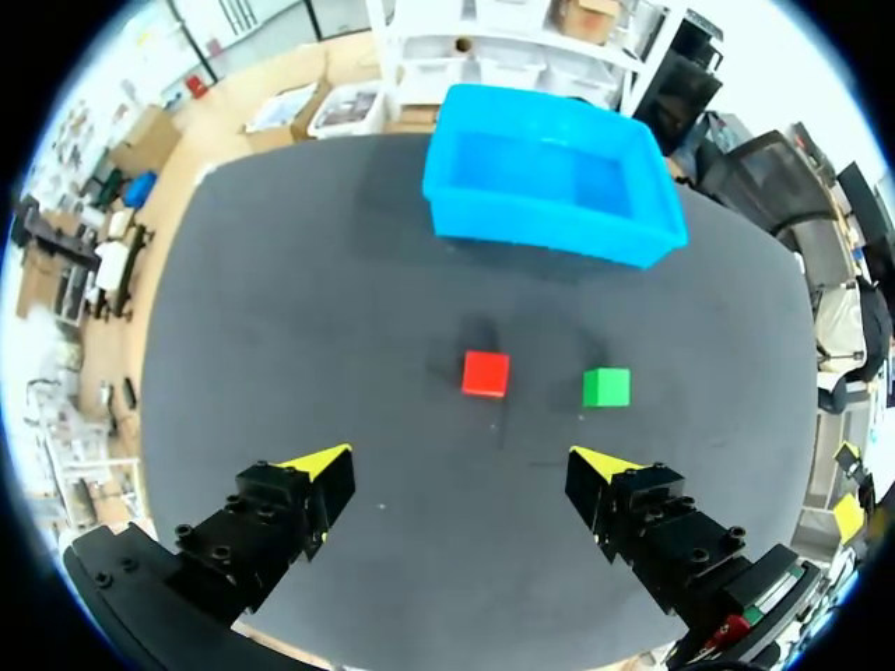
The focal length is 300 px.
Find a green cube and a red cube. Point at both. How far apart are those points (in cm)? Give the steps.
Green cube: pixel (607, 385), depth ≈ 21.1 cm
Red cube: pixel (485, 369), depth ≈ 21.1 cm
Difference across the image ≈ 9.9 cm
Depth difference = 21.1 - 21.1 = 0.0 cm
Total distance = sqrt(difference across the image^2 + depth difference^2) = sqrt(9.9^2 + 0.0^2) = 9.9 cm
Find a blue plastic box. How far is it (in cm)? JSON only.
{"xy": [526, 167], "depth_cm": 27.6}
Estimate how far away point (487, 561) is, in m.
0.211
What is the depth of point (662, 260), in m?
0.263
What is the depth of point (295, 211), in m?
0.263
